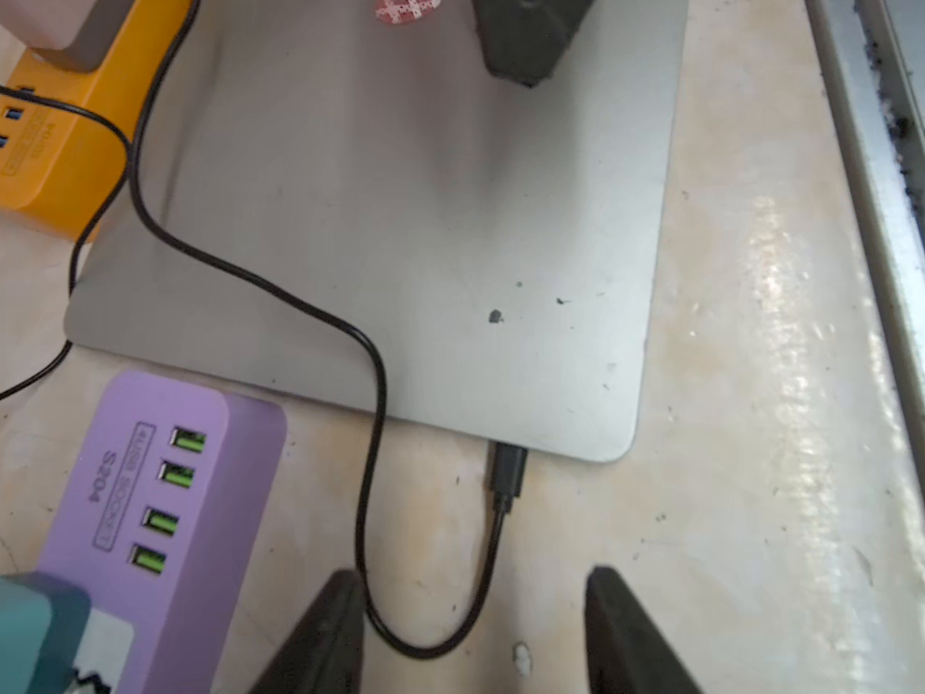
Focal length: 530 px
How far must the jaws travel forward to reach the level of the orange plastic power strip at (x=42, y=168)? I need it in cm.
14.2

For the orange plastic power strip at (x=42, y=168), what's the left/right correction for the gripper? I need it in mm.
left 164

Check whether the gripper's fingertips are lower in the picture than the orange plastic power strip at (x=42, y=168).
yes

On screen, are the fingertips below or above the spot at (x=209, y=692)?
above

